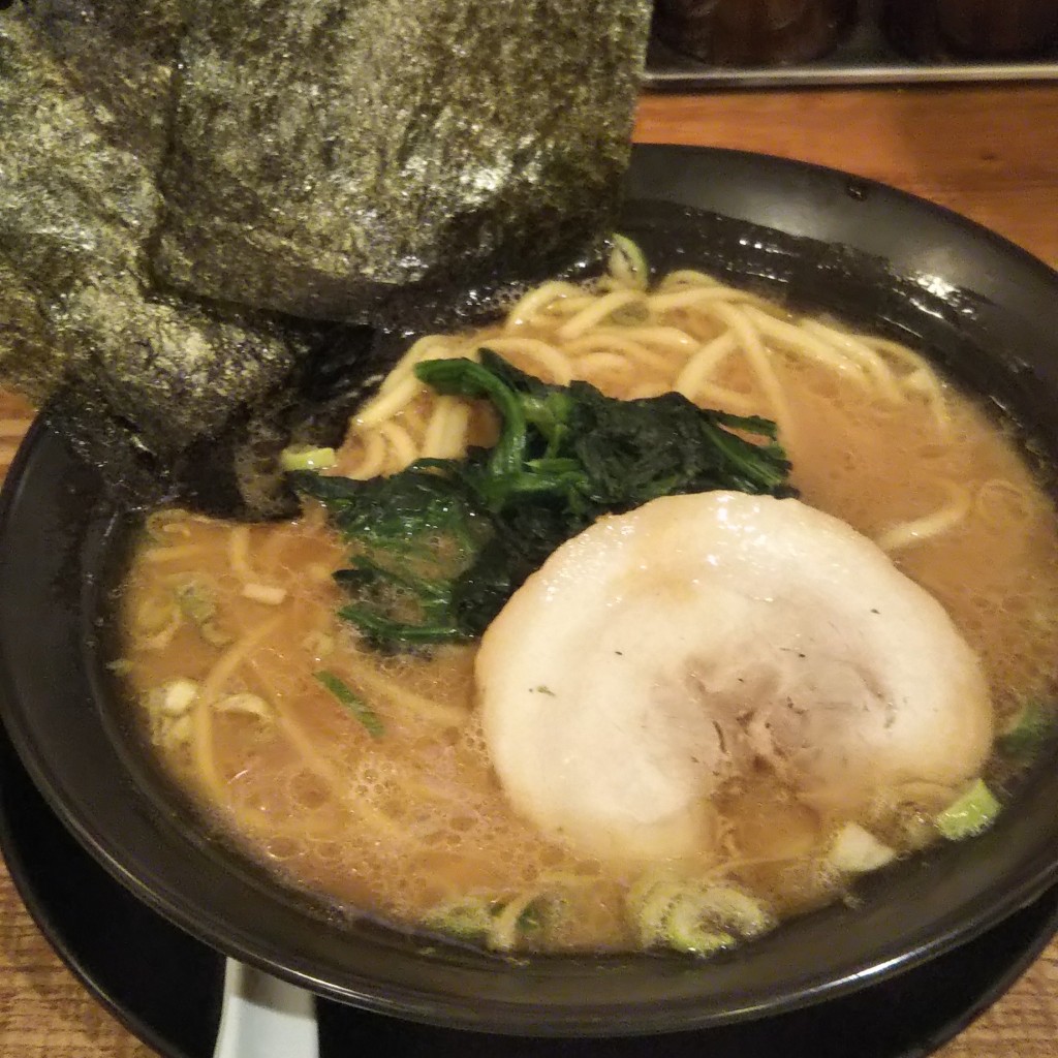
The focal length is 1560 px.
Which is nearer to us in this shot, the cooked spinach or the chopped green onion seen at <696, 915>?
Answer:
chopped green onion
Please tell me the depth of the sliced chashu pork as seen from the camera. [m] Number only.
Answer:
0.271
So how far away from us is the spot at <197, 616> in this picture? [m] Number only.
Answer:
0.296
